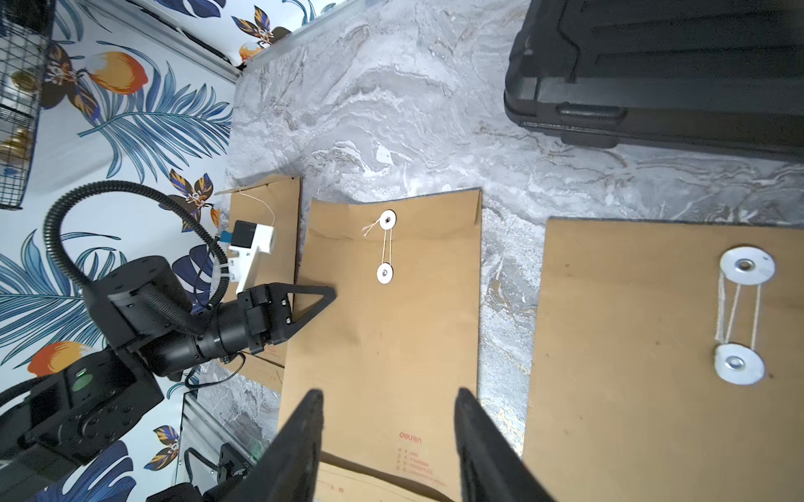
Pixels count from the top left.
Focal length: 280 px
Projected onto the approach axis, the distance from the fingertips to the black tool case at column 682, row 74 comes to 132 millimetres.
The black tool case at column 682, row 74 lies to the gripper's right.
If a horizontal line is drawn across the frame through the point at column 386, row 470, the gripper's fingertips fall above it.
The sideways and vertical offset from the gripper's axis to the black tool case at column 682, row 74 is 174 millimetres to the right and 99 millimetres up.
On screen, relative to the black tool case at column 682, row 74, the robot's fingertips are lower.
